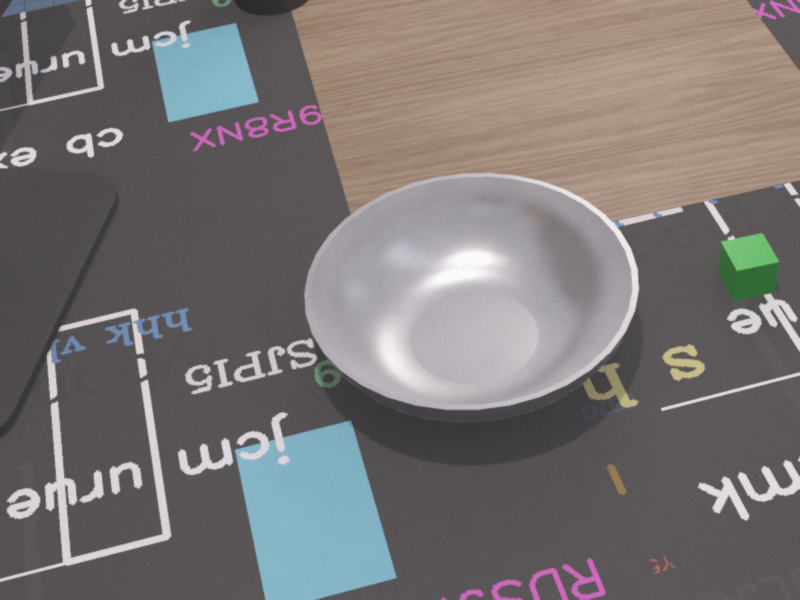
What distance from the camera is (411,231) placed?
0.755 meters

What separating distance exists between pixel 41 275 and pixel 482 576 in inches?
12.91

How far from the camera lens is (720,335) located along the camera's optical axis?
0.710 m

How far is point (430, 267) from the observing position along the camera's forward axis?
2.472ft

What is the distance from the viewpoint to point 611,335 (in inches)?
26.81

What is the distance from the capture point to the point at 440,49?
91.7cm

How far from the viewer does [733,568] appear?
0.610 metres

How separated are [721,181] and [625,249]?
131 mm

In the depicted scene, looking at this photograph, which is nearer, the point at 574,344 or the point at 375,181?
the point at 574,344

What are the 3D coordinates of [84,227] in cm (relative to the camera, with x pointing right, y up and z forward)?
(-19.1, 4.4, 80.5)

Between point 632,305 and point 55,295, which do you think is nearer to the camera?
point 632,305

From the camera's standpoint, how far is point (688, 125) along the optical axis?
83.4cm

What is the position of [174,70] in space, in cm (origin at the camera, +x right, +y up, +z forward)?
(-15.8, 16.0, 93.0)

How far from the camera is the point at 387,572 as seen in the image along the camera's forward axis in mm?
626

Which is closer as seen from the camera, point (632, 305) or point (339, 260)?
point (632, 305)

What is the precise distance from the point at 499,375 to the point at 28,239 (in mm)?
305

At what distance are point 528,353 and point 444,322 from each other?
0.169ft
